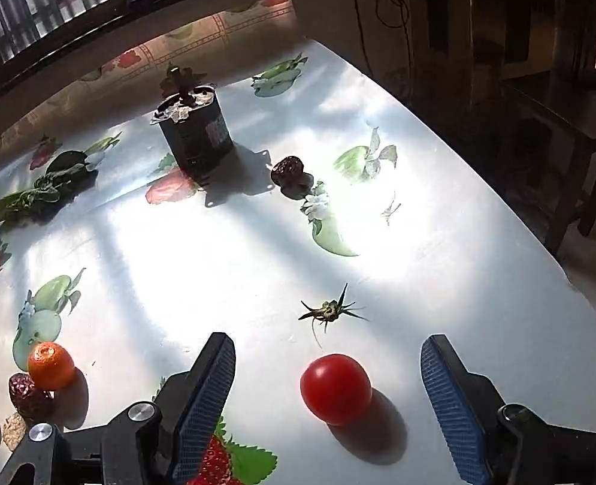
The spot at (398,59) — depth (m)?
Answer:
1.263m.
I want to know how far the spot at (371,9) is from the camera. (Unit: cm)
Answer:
111.1cm.
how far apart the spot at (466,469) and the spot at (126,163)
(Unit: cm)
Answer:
41.0cm.
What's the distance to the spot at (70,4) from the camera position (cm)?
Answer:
91.9cm.
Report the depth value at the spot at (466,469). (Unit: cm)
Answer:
6.7cm.
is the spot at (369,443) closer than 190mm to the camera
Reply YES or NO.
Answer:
YES.
